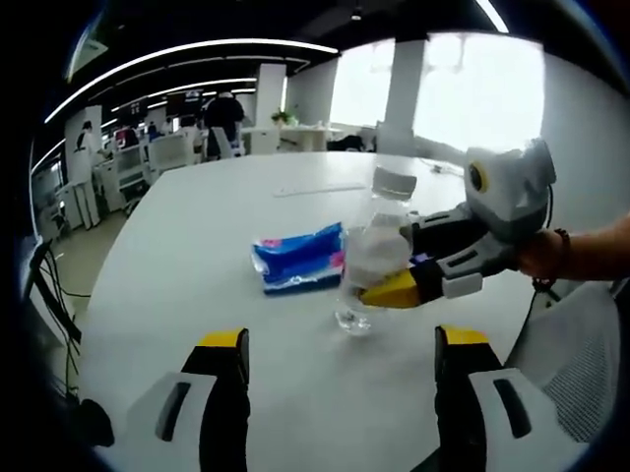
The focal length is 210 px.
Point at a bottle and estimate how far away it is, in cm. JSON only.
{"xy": [377, 251], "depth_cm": 15.5}
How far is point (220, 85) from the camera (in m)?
3.741
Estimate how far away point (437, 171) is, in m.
1.143
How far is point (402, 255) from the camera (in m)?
0.156
